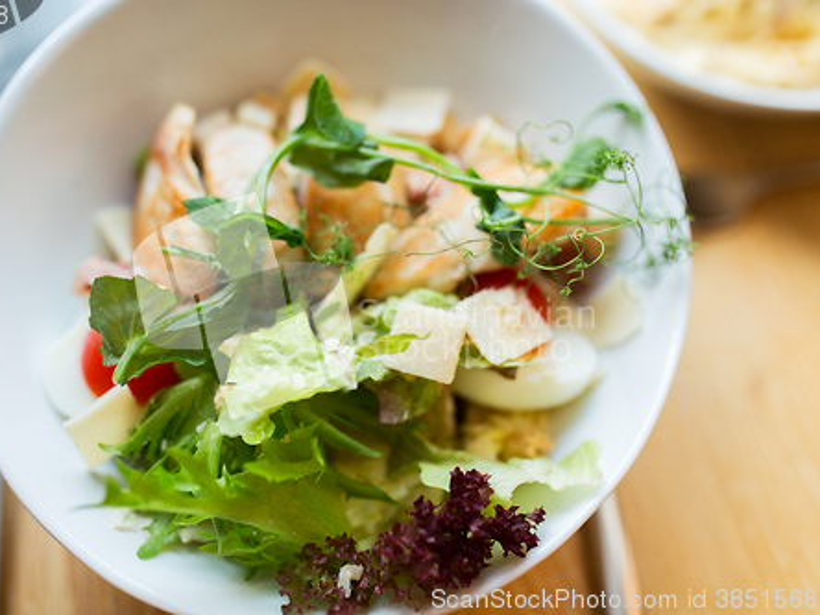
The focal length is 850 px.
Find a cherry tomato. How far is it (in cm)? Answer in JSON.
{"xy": [135, 385], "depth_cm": 24.0}
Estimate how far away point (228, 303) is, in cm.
23.0
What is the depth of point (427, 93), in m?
0.285
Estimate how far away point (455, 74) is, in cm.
28.4
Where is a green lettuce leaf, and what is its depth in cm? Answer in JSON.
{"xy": [235, 499], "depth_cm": 20.8}
